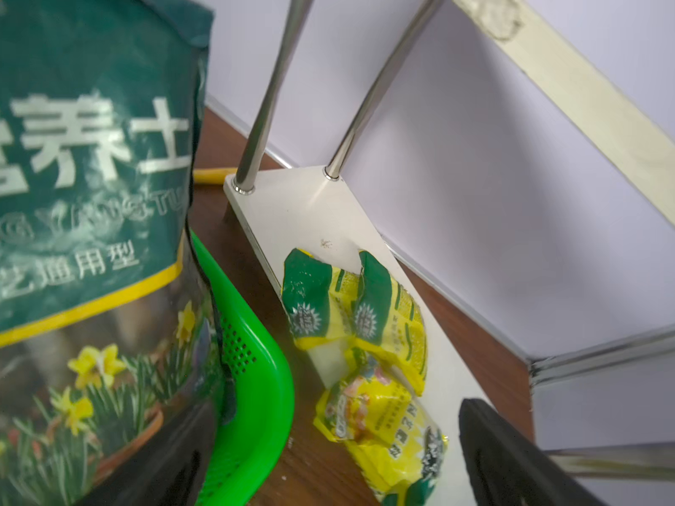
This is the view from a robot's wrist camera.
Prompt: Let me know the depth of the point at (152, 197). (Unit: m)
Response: Around 0.140 m.

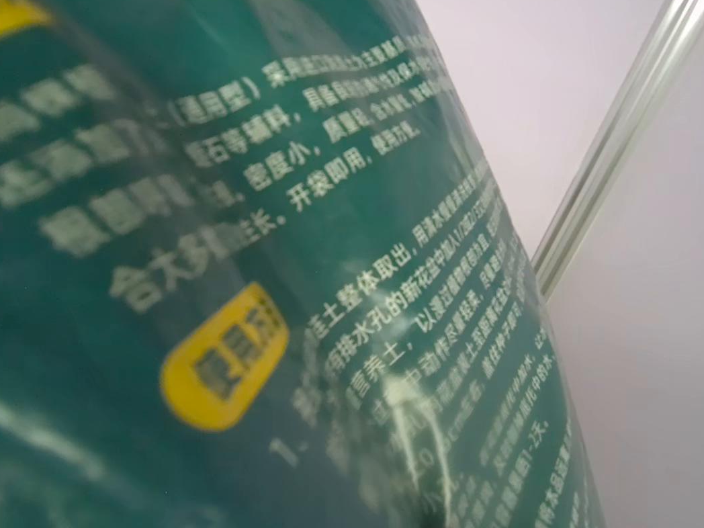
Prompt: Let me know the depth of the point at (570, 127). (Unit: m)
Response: Around 0.489 m.

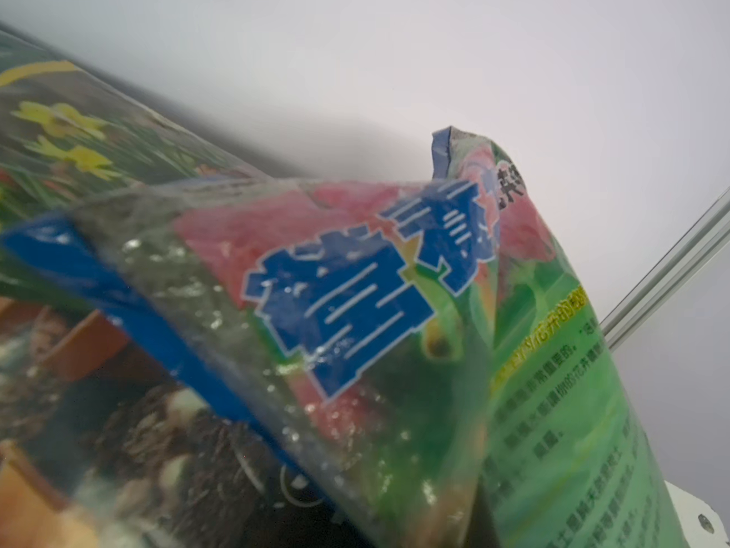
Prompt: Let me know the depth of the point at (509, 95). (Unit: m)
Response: Around 0.279 m.

